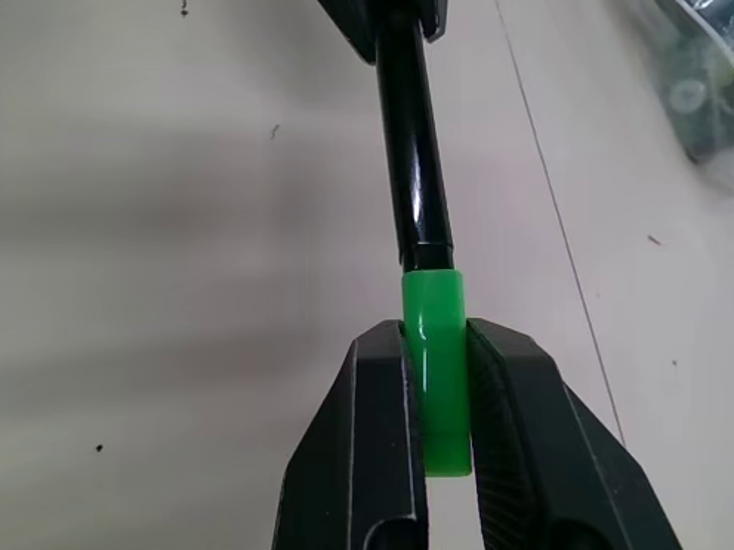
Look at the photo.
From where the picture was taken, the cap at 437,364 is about 4 in away.
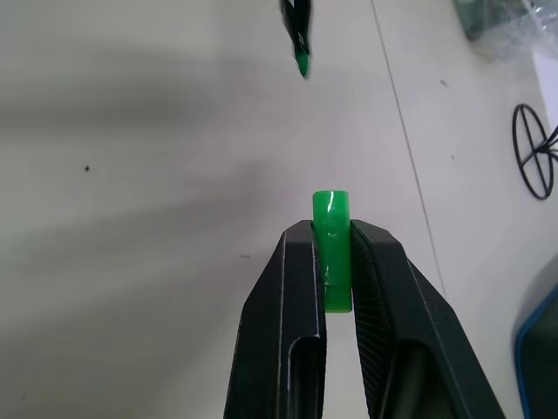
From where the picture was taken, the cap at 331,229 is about 4 in away.
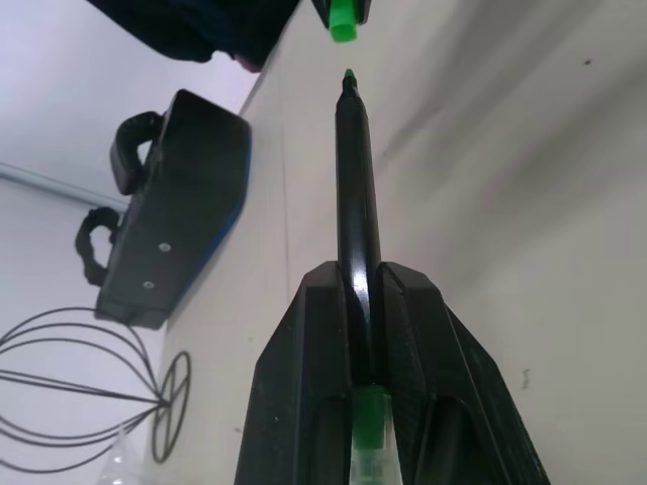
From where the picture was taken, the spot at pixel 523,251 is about 6 in away.
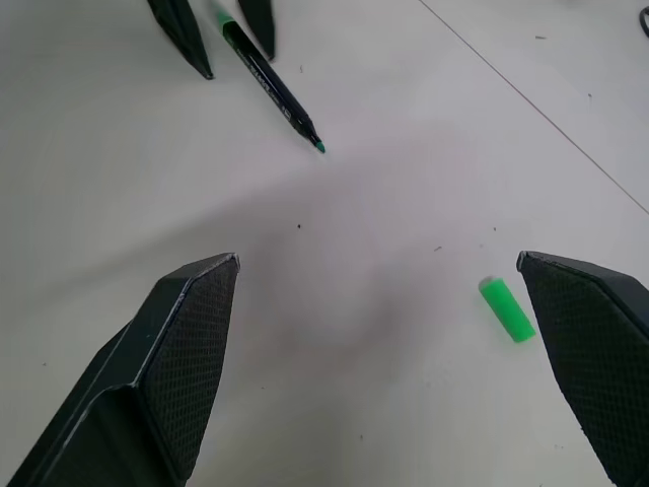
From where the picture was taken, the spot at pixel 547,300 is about 4 in away.
